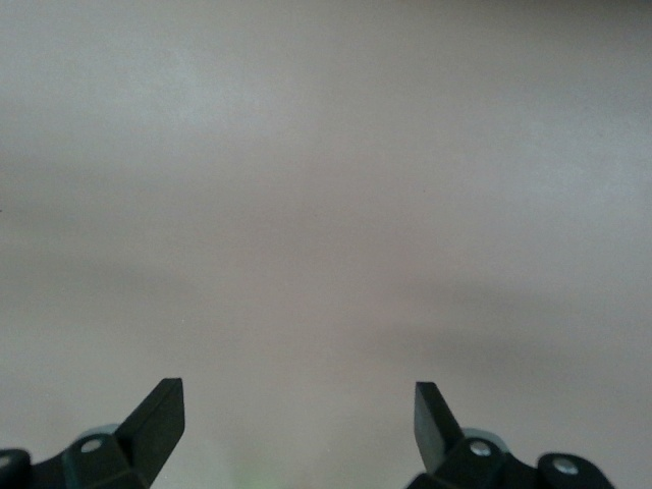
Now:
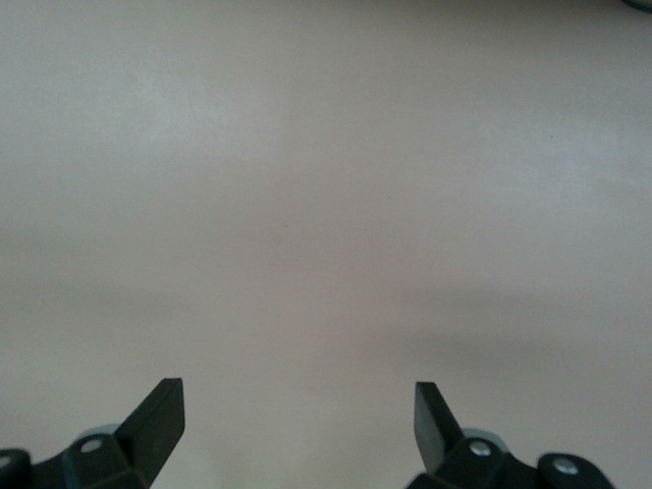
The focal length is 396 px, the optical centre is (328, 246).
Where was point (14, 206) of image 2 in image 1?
[41, 181]
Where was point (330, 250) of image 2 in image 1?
[360, 242]
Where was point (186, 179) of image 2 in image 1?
[216, 162]
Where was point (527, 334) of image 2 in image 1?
[558, 340]
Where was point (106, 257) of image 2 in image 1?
[130, 237]
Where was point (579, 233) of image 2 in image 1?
[621, 238]
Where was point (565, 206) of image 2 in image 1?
[610, 209]
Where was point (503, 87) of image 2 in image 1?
[553, 79]
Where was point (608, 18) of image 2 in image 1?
out of view
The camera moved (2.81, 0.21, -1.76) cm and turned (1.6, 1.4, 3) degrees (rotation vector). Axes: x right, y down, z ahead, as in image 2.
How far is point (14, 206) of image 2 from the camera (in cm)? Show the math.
In image 1: (41, 181)
Lens distortion: small
With the camera's turn undone = (41, 181) rotated by (-1.6, -1.4, -3) degrees = (24, 207)
Shift in x = 24 - 14 = 10 px
Pixels from centre = 24 - 328 = -304 px
Depth = (focal length * move right - pixels from centre * move ahead) / shift = (396 * 2.81 - (-304) * (-1.76)) / 10 = (1112.76 - 535.04) / 10 = 577.72 / 10 = 57.8 cm
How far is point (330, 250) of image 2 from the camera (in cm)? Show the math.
In image 1: (360, 242)
Lens distortion: small
With the camera's turn undone = (360, 242) rotated by (-1.6, -1.4, -3) degrees = (350, 252)
Shift in x = 350 - 330 = 20 px
Pixels from centre = 350 - 328 = 22 px
Depth = (focal length * move right - pixels from centre * move ahead) / shift = (396 * 2.81 - 22 * (-1.76)) / 20 = (1112.76 - (-38.72)) / 20 = 1151.48 / 20 = 57.6 cm
